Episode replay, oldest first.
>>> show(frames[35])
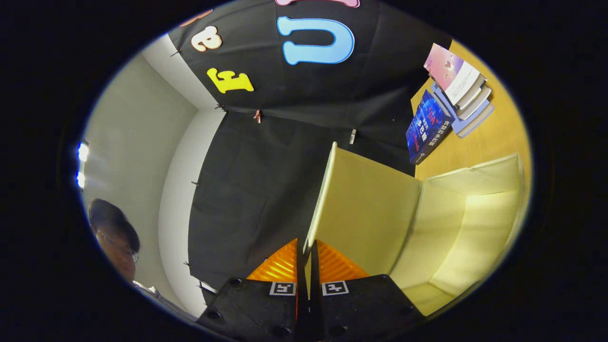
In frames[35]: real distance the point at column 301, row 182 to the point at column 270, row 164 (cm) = 26
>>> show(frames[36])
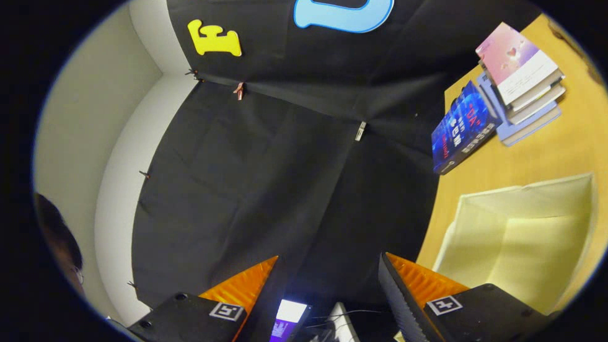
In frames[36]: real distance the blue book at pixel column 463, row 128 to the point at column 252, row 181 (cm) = 87
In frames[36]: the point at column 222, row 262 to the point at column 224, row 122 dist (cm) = 85
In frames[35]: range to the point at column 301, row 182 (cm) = 96
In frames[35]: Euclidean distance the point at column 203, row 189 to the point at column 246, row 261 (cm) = 73
